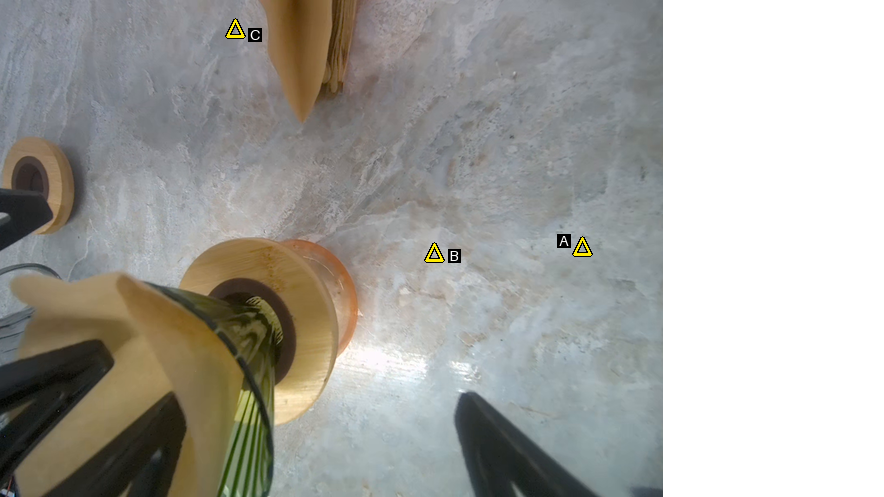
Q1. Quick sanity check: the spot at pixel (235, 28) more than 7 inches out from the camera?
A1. yep

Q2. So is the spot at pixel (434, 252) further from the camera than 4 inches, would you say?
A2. yep

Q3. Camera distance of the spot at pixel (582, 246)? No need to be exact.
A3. 8 inches

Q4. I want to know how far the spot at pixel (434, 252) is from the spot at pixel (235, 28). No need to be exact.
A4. 10 inches

